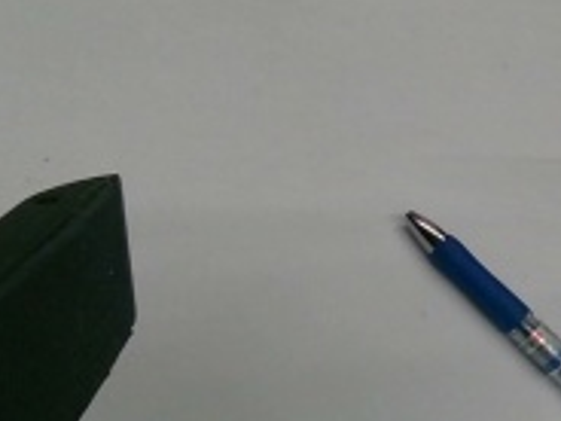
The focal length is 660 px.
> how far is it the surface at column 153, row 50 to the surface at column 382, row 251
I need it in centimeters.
Roughly 11.5 centimeters in a straight line.
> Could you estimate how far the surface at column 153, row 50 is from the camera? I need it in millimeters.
The surface at column 153, row 50 sits about 258 millimeters away.
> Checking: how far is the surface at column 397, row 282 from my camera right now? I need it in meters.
0.228 meters or so.
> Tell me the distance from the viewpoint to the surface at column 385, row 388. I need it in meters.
I'd say 0.207 meters.
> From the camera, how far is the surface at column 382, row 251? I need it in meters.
Roughly 0.233 meters.
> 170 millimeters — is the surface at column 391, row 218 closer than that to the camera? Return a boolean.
false
